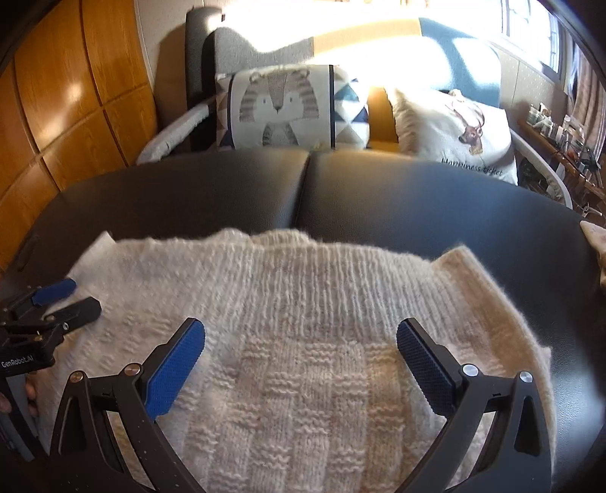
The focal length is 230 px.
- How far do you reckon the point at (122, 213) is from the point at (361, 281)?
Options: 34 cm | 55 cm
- 34 cm
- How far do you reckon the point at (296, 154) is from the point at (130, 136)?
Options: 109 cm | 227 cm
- 109 cm
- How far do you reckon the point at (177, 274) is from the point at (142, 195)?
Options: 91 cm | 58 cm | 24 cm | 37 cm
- 24 cm
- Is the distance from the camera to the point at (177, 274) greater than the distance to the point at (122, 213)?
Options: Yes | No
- No
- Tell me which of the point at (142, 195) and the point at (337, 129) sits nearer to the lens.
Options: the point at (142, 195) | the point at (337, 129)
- the point at (142, 195)
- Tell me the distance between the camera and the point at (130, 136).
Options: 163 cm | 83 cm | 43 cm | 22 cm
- 83 cm
